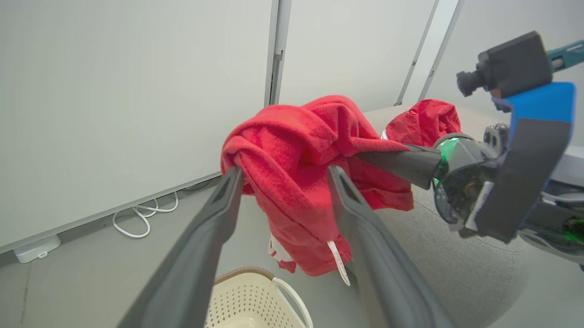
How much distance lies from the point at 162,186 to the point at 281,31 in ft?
2.10

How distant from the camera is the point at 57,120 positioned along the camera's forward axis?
1.506 ft

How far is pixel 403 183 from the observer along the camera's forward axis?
17.2cm

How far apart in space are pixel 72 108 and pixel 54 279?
428 mm

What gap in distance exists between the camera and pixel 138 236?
0.65m

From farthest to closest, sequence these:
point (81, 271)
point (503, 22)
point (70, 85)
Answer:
point (503, 22)
point (81, 271)
point (70, 85)

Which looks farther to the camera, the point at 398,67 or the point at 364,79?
the point at 398,67

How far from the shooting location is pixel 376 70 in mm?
1196

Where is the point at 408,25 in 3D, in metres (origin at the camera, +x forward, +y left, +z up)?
(1.169, -0.620, 0.714)

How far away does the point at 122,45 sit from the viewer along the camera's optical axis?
1.571ft

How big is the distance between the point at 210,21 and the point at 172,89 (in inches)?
8.11

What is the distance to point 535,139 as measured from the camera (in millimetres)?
99

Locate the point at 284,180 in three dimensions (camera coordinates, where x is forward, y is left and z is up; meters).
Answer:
(0.112, 0.004, -0.011)

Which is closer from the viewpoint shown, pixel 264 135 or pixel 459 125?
pixel 264 135

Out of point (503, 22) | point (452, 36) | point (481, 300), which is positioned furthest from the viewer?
point (452, 36)

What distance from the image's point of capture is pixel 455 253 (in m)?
0.36

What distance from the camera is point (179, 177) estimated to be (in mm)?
738

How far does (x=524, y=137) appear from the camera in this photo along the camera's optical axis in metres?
0.10

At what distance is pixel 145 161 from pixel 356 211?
2.355 feet

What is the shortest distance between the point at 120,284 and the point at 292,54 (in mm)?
858

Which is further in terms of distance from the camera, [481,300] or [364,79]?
[364,79]

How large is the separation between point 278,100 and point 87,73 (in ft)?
1.84

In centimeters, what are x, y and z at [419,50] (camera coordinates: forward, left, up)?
(139.0, -81.1, 68.6)
